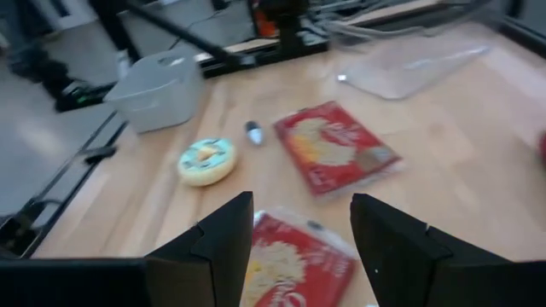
Of pixel x=258, y=137 and pixel x=313, y=36, the one farther from the camera is pixel x=313, y=36.
Pixel x=443, y=68 lies at roughly 433 millimeters from the camera.
In this image, the depth of pixel x=502, y=92 is roughly 361 millimeters.
The distance from the camera to pixel x=383, y=100 comes out to 415 millimeters.
